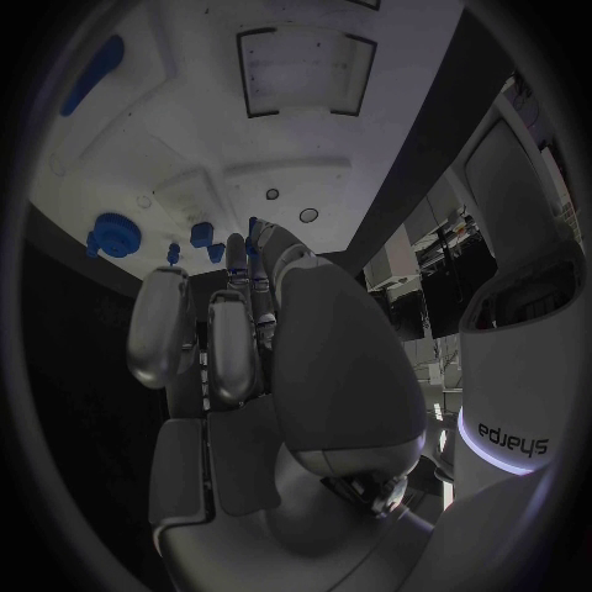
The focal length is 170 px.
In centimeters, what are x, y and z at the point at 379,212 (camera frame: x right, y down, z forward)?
(12.2, -9.3, 20.4)

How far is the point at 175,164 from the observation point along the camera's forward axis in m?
0.096

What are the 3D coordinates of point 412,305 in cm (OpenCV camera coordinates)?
(121.8, 8.0, 142.1)

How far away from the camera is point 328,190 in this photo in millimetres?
151

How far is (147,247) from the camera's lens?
16.7 centimetres

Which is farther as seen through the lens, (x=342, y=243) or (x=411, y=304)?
(x=411, y=304)

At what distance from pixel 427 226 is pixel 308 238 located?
1.025 metres

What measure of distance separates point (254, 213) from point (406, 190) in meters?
0.188

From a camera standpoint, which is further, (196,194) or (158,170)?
(196,194)

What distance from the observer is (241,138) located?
0.097m

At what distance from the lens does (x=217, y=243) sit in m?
0.193

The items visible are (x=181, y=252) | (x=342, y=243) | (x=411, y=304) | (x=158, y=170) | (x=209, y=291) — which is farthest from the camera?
(x=411, y=304)

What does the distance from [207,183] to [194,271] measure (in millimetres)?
172

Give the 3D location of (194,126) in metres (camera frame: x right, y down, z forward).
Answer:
(-0.066, -0.091, 0.078)

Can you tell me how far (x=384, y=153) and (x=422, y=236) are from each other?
3.433 feet

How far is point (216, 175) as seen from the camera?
0.385 feet

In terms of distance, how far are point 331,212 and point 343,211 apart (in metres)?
0.020

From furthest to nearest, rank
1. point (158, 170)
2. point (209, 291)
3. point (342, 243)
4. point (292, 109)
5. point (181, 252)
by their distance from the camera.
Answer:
point (209, 291) > point (342, 243) > point (181, 252) > point (158, 170) > point (292, 109)

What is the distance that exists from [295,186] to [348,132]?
0.199ft

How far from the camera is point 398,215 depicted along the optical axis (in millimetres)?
214

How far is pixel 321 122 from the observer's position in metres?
0.094

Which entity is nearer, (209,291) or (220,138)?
(220,138)

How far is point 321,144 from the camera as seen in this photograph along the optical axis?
0.364 ft
